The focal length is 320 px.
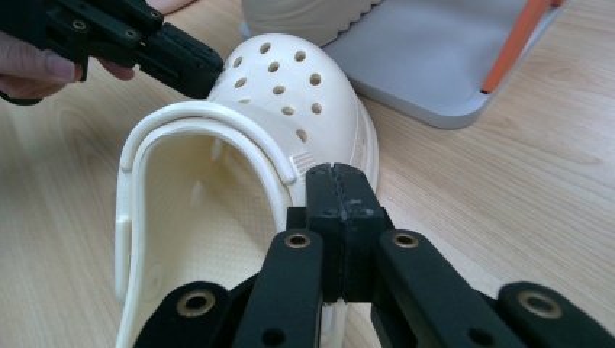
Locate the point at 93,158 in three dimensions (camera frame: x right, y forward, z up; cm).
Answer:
(-18.4, 27.0, 1.3)

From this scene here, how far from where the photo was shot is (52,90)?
0.201 meters

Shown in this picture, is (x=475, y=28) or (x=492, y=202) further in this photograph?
(x=475, y=28)

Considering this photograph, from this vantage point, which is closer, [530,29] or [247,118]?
[247,118]

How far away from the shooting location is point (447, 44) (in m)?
0.241

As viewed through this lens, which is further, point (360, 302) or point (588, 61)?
point (588, 61)

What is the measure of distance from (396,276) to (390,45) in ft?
0.765

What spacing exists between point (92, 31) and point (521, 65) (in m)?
0.273

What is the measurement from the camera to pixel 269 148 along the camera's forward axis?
0.109 m

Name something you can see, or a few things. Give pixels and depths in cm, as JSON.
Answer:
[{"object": "strap", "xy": [286, 160], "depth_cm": 10.9}]

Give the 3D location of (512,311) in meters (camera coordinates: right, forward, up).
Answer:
(0.036, 0.054, -0.024)

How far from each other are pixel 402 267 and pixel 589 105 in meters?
0.220

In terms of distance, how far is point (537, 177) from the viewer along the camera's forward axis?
7.12 inches

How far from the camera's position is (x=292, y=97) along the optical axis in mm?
168

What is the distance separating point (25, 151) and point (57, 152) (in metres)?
0.041

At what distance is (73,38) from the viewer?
15.1 centimetres

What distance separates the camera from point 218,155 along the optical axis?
17.3 centimetres

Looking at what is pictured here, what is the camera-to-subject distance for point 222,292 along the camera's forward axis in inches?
2.28
